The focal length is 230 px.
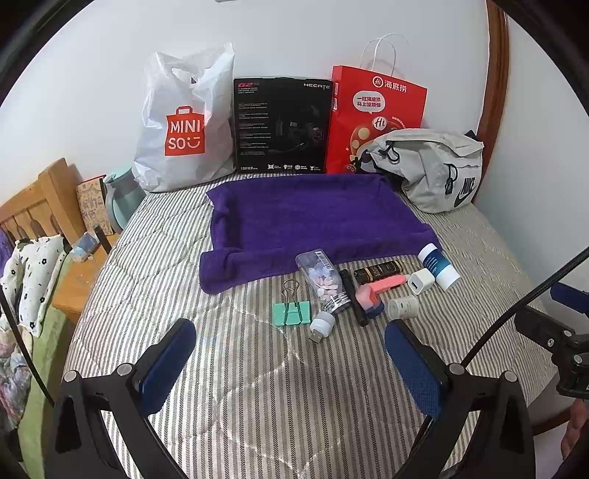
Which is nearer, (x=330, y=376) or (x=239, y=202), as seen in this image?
(x=330, y=376)

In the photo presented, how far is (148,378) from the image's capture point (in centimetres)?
6.0

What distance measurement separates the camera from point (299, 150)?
47.7cm

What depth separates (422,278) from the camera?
0.900ft

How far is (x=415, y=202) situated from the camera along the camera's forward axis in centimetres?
43.9

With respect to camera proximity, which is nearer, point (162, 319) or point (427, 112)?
point (162, 319)

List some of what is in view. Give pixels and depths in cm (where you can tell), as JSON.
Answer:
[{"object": "purple towel", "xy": [309, 220], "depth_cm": 38.1}, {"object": "small USB light", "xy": [321, 324], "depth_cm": 23.3}, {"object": "white charger cube", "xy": [420, 281], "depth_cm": 27.2}, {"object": "red paper bag", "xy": [376, 110], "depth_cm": 38.9}, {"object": "green binder clip", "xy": [292, 313], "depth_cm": 25.1}, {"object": "wooden headboard", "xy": [41, 206]}]

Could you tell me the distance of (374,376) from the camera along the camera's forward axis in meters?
0.205

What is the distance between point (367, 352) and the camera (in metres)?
0.225

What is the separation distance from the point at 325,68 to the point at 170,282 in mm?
535

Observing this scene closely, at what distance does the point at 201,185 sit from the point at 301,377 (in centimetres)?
45.0

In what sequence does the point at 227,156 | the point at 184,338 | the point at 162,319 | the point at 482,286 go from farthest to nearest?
the point at 227,156
the point at 482,286
the point at 162,319
the point at 184,338

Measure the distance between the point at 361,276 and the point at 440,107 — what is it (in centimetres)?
61.0

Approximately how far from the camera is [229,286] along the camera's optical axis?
0.929ft

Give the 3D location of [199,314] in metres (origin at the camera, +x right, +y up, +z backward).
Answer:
(-0.112, -0.071, -0.255)

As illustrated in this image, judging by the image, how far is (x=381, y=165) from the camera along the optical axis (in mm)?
427

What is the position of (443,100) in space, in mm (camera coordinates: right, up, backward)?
(454, 463, -433)

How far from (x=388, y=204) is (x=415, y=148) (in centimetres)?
13.8
